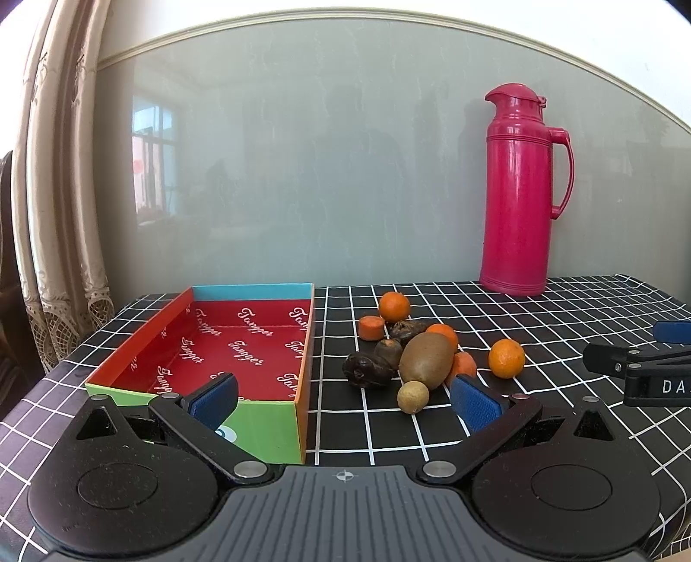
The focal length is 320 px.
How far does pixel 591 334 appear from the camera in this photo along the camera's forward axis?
356 mm

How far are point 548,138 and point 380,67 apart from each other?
1.070 feet

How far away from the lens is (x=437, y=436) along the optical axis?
0.224 m

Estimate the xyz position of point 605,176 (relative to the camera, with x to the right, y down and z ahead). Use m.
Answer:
(0.635, -0.296, 0.554)

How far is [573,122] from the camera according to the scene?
514 mm

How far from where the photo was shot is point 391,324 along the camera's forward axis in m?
0.416

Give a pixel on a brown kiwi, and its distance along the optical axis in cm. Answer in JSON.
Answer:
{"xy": [426, 360], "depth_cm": 26.5}

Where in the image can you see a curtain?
(56,181)

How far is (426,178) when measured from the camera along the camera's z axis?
1.820 ft

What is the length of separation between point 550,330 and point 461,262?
0.858 feet

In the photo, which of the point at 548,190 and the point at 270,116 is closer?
the point at 548,190

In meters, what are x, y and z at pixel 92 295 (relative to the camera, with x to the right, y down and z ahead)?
(-0.503, -0.006, 0.499)

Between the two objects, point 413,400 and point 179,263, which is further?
point 179,263

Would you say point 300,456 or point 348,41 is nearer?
point 300,456

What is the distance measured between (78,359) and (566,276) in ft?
3.057

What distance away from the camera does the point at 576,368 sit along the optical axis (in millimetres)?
286

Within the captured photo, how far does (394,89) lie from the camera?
49.8 centimetres

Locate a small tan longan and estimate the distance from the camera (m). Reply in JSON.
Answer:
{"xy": [413, 396], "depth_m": 0.243}

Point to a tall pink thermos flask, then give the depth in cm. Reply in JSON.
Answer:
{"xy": [522, 190], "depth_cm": 46.1}

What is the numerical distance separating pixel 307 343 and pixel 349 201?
37.5cm

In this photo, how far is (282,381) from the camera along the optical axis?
11.63 inches
